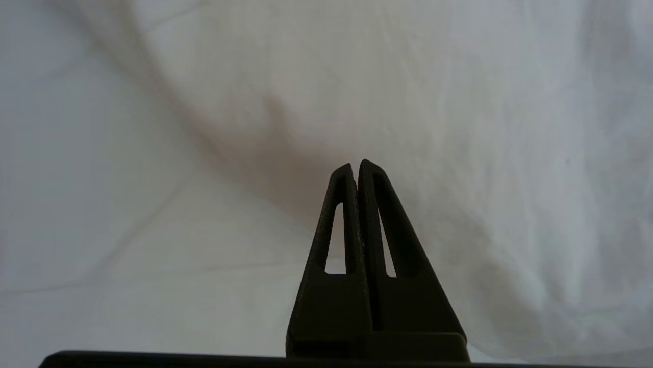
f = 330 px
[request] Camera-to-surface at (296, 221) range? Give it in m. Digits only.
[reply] 0.227
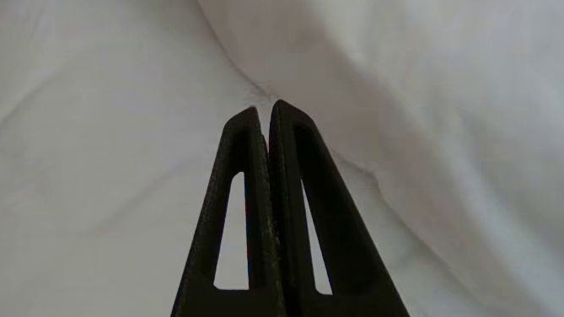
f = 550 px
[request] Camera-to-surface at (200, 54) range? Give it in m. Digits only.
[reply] 0.369
